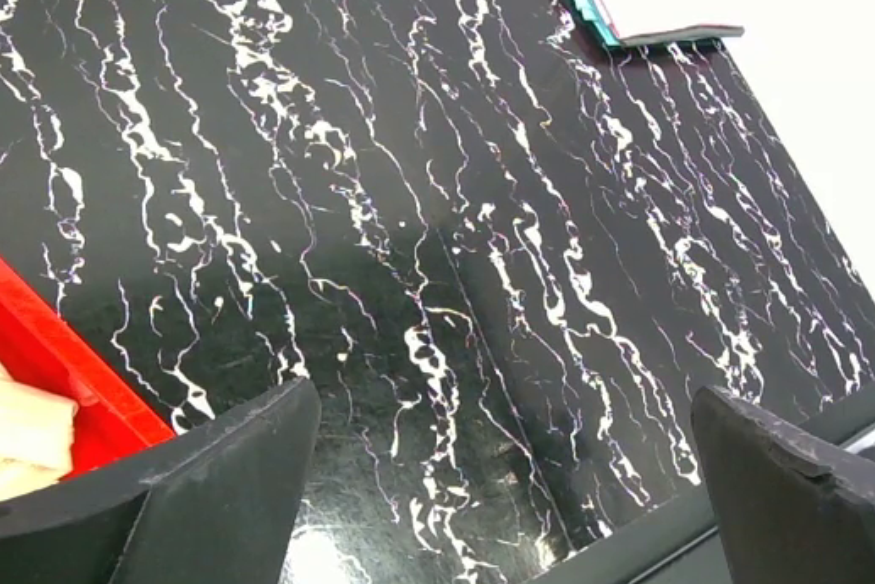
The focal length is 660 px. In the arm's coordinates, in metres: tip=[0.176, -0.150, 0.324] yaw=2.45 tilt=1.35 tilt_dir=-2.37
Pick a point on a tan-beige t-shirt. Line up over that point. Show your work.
Tan-beige t-shirt: pixel (12, 427)
Going straight down, the gripper lands at: (287, 547)
Gap right in the picture ≈ -0.153 m
Gap up in the picture ≈ 0.046 m
Picture right, in the arm's axes = (cos(yaw), sin(yaw)) = (cos(2.45), sin(2.45)) = (-0.770, 0.638)
Picture up, in the arm's axes = (-sin(yaw), cos(yaw)) = (-0.638, -0.770)
Move = gap right · picture right + gap up · picture up = -0.153 · (-0.770, 0.638) + 0.046 · (-0.638, -0.770) = (0.088, -0.133) m
New position = tip + move = (0.176, -0.150) + (0.088, -0.133) = (0.264, -0.283) m
Distance to move = √(0.088² + (-0.133)²) = 0.159 m
Lined up before the move (within 0.02 m)? 0.159 ≥ 0.02, so no
